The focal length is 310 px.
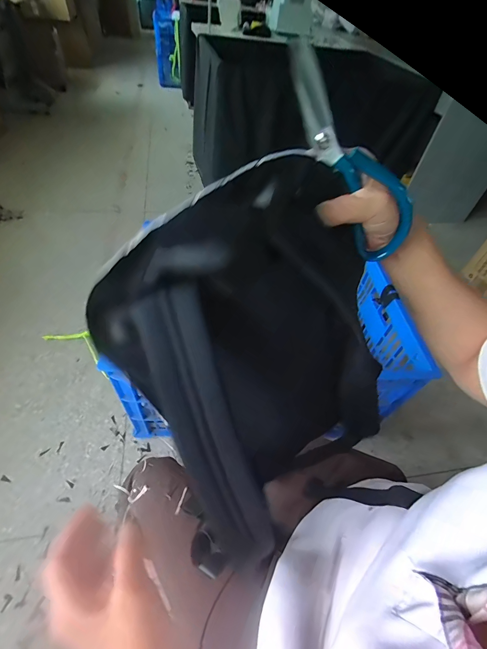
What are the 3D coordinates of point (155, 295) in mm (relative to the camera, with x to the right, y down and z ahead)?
(-63, -21, 218)

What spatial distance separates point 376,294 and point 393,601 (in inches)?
35.74

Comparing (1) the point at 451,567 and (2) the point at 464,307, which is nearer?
(1) the point at 451,567

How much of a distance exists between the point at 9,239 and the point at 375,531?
212.5 cm

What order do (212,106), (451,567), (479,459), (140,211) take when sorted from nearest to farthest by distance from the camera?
(451,567), (479,459), (212,106), (140,211)

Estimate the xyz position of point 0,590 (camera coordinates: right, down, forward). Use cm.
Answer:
(-60.6, 66.2, 76.1)

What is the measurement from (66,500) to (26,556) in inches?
5.60

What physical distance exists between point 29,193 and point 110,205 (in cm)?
49.3

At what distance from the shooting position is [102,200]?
1.971 m

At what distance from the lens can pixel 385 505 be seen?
0.334 meters

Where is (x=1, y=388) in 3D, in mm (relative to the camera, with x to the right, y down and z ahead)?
(-900, 240, 1137)

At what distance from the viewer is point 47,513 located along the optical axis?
0.862 metres

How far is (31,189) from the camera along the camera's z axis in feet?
6.464

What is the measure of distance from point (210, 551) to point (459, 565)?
0.927 feet

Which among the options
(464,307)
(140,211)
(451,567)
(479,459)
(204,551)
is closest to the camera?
(451,567)

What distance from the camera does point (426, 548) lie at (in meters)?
0.235

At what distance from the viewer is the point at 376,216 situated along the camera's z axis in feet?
0.827

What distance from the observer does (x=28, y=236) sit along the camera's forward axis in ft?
5.898

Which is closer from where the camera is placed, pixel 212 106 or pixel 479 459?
pixel 479 459

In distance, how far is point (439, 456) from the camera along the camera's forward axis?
3.424 feet

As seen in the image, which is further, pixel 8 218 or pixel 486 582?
pixel 8 218

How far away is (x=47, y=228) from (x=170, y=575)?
2044mm

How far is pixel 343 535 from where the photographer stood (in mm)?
336
